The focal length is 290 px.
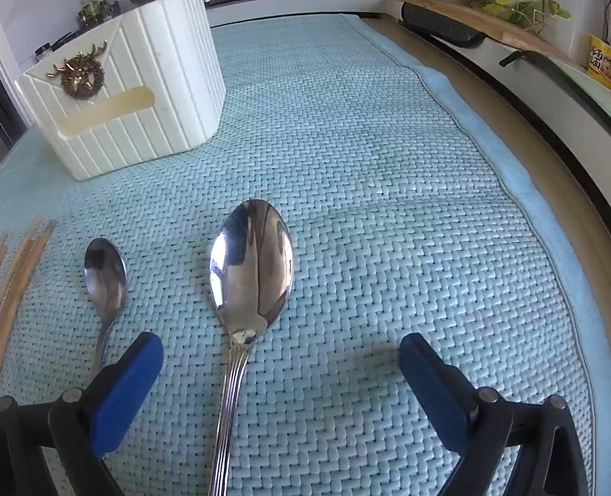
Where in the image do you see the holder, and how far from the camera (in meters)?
(130,98), 0.157 meters

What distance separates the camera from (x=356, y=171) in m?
0.18

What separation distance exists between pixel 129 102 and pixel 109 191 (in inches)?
2.87

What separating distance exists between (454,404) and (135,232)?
19.1 centimetres

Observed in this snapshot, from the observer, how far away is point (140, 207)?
0.578 feet

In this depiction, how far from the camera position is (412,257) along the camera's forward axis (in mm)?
143

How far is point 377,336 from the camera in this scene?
0.398 ft

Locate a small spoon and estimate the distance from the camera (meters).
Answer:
[106,280], 0.124 meters

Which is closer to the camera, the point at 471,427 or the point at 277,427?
the point at 471,427

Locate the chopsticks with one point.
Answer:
(4, 294)

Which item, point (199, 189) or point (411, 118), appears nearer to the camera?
point (199, 189)

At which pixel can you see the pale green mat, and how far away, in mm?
[377,135], 205 mm

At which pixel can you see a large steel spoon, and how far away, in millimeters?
[252,262], 124 millimeters

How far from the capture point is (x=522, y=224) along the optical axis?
151 millimetres

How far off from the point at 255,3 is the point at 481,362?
734 millimetres

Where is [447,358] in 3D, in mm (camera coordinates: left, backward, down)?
(-65, -112, 49)

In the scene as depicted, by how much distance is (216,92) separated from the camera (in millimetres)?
218

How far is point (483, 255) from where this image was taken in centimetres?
14.0

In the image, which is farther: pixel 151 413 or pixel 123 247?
pixel 123 247

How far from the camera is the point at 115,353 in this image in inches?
4.67

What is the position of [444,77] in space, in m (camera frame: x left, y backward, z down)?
(-0.168, -0.266, -0.198)

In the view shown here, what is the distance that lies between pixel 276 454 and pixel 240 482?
21 mm
